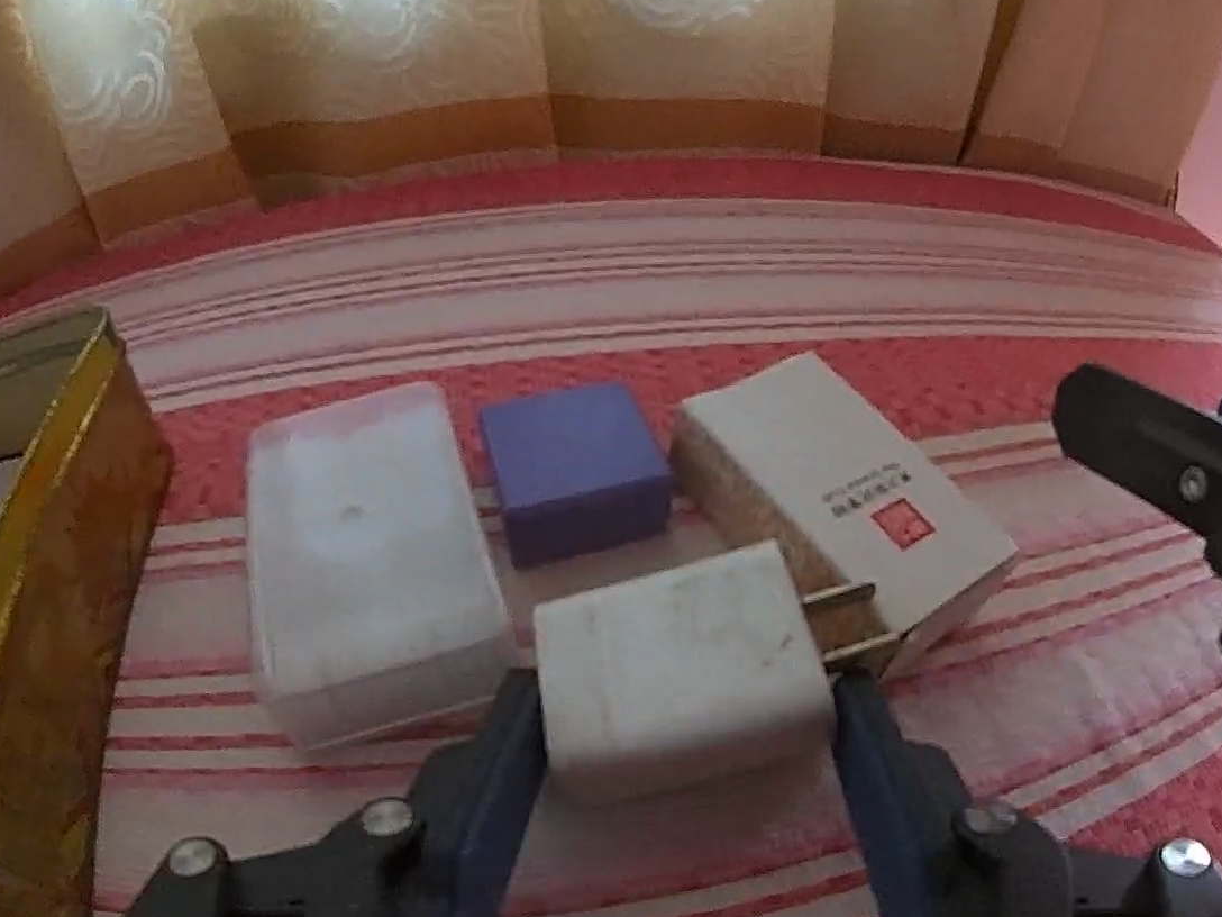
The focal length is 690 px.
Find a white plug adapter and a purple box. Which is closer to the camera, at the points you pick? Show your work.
White plug adapter: pixel (682, 665), depth: about 11.0 cm
Purple box: pixel (575, 474), depth: about 14.8 cm
Depths: 11.0 < 14.8
Answer: white plug adapter
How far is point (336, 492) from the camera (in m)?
0.132
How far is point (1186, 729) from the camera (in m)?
0.136
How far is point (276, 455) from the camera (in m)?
0.137
